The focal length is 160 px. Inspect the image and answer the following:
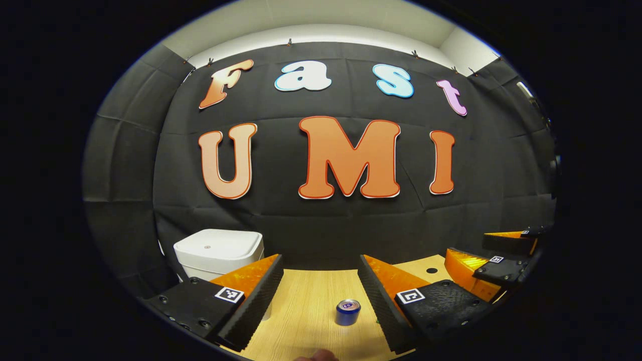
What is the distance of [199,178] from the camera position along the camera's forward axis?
0.562 metres

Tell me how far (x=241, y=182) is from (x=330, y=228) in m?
0.384

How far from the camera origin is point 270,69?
0.558 meters

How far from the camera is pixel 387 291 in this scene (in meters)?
0.074

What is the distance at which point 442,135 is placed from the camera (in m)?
0.495

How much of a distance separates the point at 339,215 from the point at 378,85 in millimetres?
603

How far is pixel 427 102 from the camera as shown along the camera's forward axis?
1.613ft

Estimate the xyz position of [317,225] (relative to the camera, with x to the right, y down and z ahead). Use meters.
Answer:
(-0.011, 0.171, 0.558)

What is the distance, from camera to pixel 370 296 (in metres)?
0.089

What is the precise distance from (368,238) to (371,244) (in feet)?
0.114

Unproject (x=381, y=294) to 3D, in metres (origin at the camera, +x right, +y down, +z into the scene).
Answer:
(0.038, 0.078, 0.072)

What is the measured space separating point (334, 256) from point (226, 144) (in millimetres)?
671

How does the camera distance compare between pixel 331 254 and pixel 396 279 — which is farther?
pixel 331 254

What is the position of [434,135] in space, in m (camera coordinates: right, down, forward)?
(0.458, -0.220, 0.497)

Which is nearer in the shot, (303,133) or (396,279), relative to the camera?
(396,279)

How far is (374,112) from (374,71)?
0.250m

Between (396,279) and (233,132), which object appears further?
(233,132)

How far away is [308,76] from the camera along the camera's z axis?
1.768ft

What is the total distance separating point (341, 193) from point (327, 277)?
1.341 ft

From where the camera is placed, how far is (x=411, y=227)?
1.754 feet

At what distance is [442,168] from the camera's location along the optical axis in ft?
1.647
